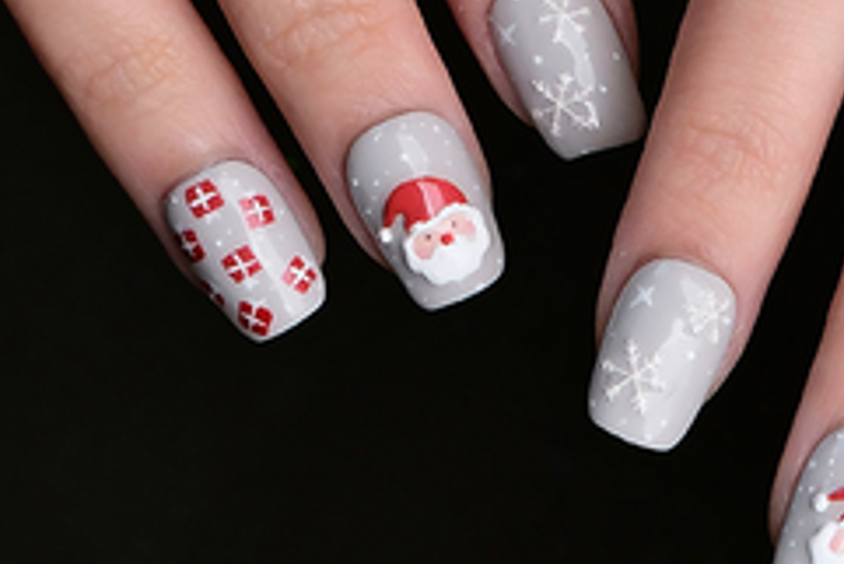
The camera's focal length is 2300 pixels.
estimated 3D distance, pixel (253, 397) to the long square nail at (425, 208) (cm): 2.5
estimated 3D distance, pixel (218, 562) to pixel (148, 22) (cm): 4.7
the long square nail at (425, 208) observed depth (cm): 19.1
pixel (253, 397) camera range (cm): 20.1
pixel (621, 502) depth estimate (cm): 19.3
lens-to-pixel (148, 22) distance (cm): 20.1
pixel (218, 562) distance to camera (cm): 19.6
